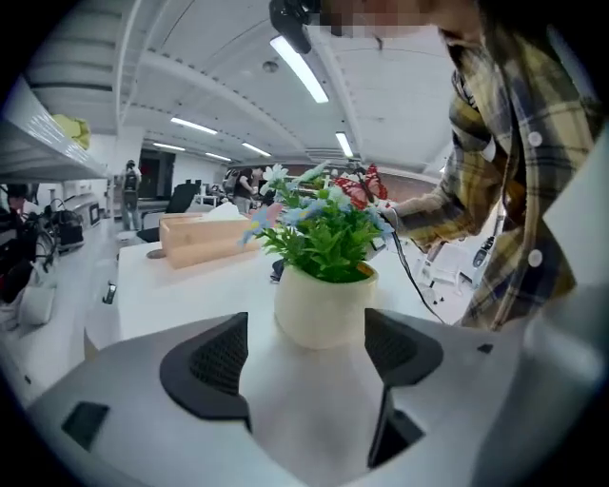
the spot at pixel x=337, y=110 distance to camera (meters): 2.18
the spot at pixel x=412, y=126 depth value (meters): 1.92
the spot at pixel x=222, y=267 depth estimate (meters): 0.24
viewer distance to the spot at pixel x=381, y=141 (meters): 2.90
